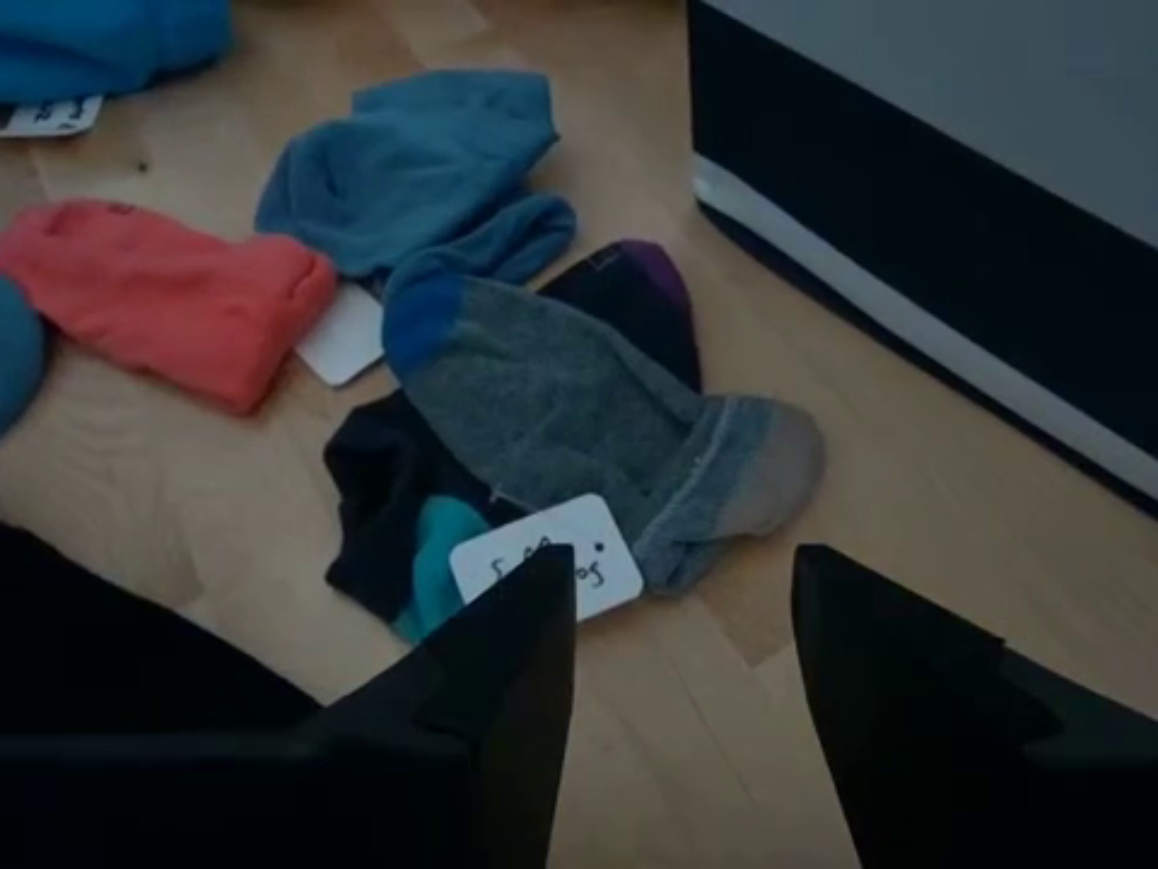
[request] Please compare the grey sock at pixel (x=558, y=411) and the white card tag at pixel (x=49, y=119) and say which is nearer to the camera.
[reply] the grey sock
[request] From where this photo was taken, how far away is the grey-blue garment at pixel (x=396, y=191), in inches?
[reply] 12.0 in
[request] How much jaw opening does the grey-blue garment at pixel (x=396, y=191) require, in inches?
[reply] 4.0 in
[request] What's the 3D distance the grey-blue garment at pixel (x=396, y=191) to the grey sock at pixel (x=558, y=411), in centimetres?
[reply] 11.9 cm
